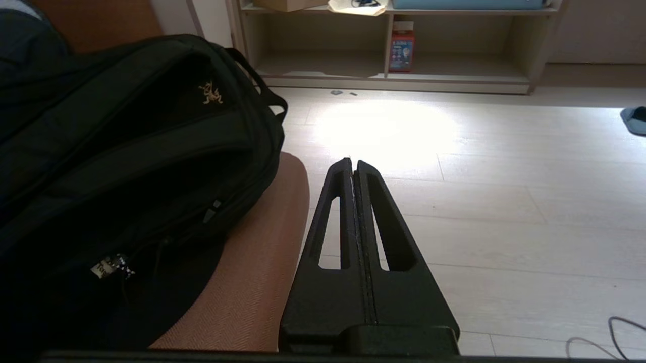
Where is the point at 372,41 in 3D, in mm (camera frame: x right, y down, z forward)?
(318, -951, 2153)

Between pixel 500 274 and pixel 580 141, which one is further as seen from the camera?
pixel 580 141

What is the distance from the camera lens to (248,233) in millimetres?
456

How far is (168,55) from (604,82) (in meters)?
2.432

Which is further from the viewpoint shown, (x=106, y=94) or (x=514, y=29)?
(x=514, y=29)

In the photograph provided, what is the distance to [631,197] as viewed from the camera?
1.140 meters

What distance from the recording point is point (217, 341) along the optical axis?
0.338 meters

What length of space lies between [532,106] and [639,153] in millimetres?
497

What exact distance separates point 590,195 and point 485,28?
137.5 centimetres

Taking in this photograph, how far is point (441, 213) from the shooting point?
1.095m

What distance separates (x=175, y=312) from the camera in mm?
363

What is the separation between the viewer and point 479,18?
1.985 metres

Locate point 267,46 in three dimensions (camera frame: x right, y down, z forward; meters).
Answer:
(-0.387, -0.928, 2.179)

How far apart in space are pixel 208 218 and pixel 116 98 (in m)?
0.166

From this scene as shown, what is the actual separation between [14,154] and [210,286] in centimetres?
22.8

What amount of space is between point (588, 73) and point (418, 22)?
1.101 m

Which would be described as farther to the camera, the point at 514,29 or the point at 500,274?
the point at 514,29

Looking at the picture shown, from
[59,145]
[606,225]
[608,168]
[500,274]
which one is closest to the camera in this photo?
[59,145]

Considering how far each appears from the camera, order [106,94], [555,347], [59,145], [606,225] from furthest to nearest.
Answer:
[606,225] → [555,347] → [106,94] → [59,145]

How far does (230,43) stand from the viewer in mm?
1687

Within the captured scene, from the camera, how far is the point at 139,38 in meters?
0.504

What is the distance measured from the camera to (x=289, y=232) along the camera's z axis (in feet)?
1.635

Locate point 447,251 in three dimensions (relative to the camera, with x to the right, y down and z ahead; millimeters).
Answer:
(367, 201, 965)
